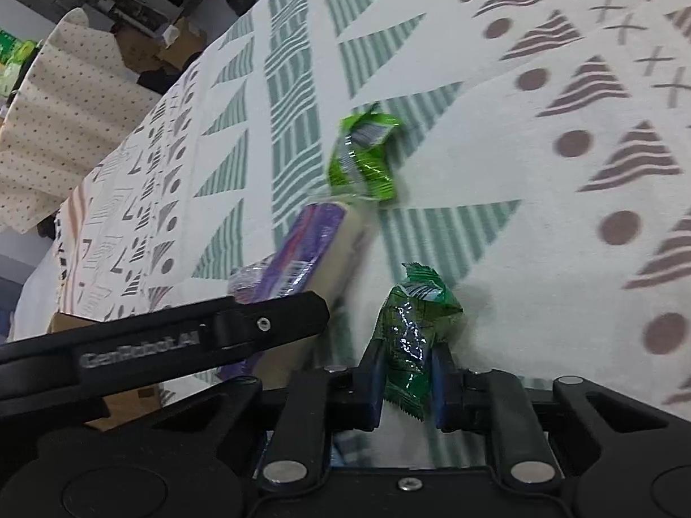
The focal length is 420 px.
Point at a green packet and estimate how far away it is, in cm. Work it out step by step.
Pixel: (418, 314)
Endpoints: (388, 400), (435, 271)
Size in the image = sqrt((435 - 388)^2 + (400 - 271)^2) = 137 px
True size ≈ 4.9 cm
Depth = focal length * true size / size in the image = 420 * 4.9 / 137 = 15.0 cm
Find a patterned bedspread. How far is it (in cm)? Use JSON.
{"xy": [610, 66], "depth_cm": 17.4}
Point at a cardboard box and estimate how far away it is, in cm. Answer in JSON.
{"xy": [125, 405], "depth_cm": 24.6}
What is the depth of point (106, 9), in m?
1.976
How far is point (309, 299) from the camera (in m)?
0.157
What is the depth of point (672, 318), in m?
0.129
